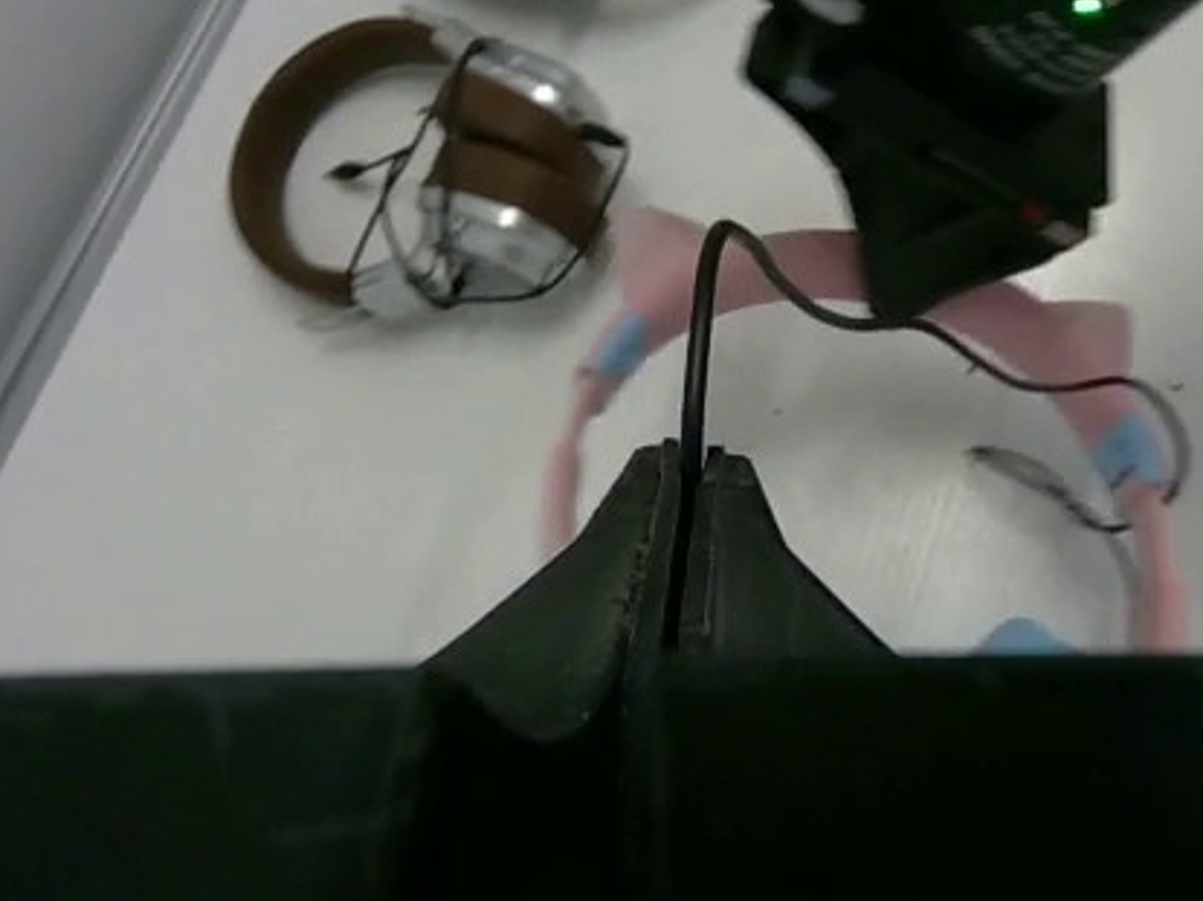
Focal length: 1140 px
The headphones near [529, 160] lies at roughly 0.47m from the camera.
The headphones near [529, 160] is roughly 0.13m across.
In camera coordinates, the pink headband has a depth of 0.38m.
